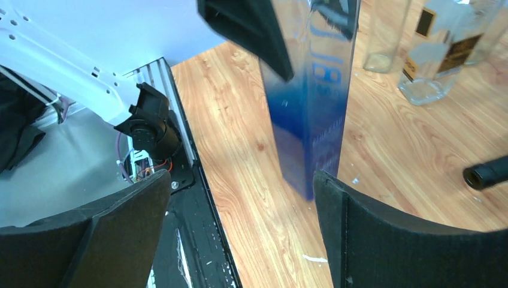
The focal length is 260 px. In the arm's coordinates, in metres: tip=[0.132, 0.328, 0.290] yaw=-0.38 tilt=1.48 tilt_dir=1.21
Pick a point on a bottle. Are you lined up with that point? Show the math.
Bottle: pixel (454, 21)
Spot straight below the gripper: (286, 263)
Gap right in the image: about 0.245 m
Gap up in the image: about 0.240 m
Image right, in the arm's axes = (cos(yaw), sin(yaw)) = (cos(-0.38), sin(-0.38)) = (0.929, -0.371)
Image up, in the arm's axes = (-sin(yaw), cos(yaw)) = (0.371, 0.929)
Move = gap right * image right + gap up * image up = 0.245 * (0.929, -0.371) + 0.240 * (0.371, 0.929) = (0.317, 0.132) m
Target = tip + move = (0.132, 0.328) + (0.317, 0.132) = (0.449, 0.460) m
Length of the move = sqrt(0.317^2 + 0.132^2) = 0.343 m
Lined up (within 0.02 m)? 0.343 >= 0.02, so no
